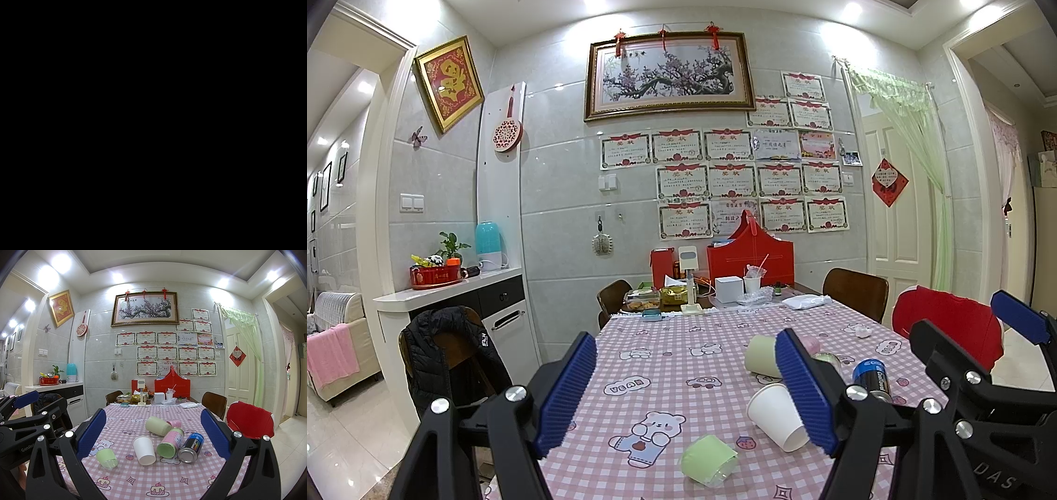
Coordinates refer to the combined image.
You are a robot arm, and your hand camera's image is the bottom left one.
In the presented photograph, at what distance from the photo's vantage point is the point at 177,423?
519 mm

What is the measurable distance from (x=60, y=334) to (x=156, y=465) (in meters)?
1.932

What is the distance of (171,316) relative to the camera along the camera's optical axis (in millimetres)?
1480

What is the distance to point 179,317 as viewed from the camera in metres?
1.485

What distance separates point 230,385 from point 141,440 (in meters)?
2.430

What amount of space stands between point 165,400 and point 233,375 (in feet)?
6.048

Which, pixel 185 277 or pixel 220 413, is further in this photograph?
pixel 185 277

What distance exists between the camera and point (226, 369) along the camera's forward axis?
4.805 ft

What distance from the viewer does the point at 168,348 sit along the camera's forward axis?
4.936ft

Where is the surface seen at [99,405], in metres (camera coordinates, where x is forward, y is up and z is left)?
(1.564, -0.427, 0.771)

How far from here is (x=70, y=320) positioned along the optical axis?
4.890 ft

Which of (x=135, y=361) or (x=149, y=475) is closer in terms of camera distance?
(x=149, y=475)

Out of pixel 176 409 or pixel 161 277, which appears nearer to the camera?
pixel 176 409

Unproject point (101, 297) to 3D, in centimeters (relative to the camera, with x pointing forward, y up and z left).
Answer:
(155.5, 133.5, 87.5)

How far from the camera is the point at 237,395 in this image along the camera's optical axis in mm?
1945

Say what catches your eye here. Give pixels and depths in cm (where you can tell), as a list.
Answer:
- pink checked worktop (172, 481)
- can (190, 447): 29.4 cm

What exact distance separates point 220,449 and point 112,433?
53.7 cm

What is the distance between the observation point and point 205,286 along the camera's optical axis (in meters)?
1.453
